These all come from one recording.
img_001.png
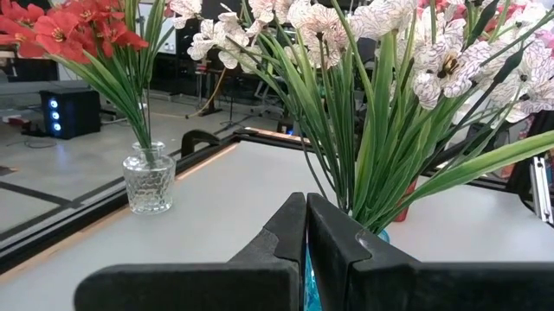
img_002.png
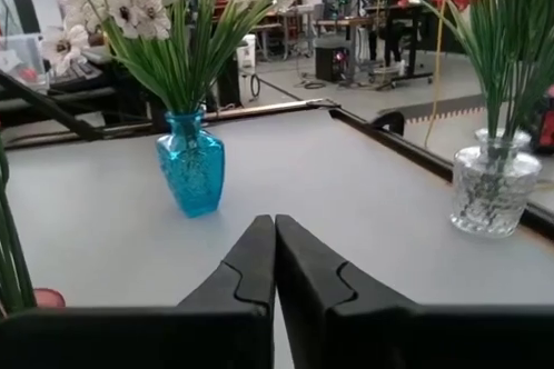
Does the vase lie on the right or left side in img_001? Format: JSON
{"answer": "left"}
